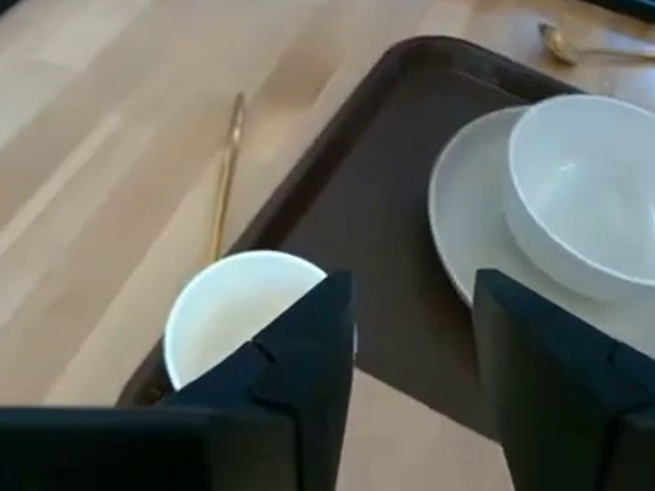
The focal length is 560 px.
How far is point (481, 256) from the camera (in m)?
0.39
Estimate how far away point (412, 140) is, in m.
0.46
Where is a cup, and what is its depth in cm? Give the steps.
Location: (248, 287)
Edges: (164, 352), (291, 254)
Size in pixels = √((291 − 164)² + (352 − 254)²) = 160 px
Real size ≈ 7.6 cm
Distance = focal length × real size ÷ size in pixels = 560 × 7.6 ÷ 160 = 26.6 cm
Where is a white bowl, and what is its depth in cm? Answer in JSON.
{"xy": [619, 204], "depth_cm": 42.1}
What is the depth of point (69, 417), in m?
0.04
